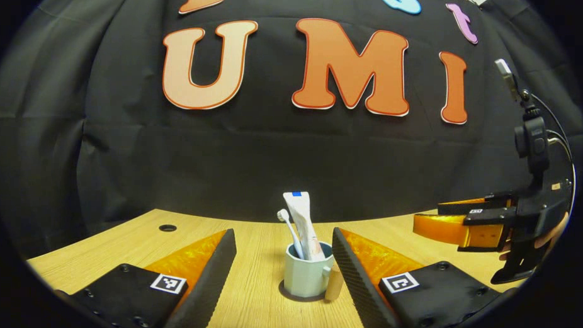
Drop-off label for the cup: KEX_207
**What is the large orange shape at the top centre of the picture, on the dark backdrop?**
A letter M

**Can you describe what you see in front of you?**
A light wooden table stands in front of a dark cloth backdrop decorated with large colourful letters. On the table is a cup holding a toothbrush and a tube, between the two jaws of your gripper. Another gripper device with orange jaws is visible on the right.

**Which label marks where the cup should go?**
The cup should go to the place labelled KEX_207.

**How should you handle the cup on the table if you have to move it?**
Grip it gently and keep it upright so that the things inside don't tip out.

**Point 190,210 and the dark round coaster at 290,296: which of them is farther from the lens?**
point 190,210

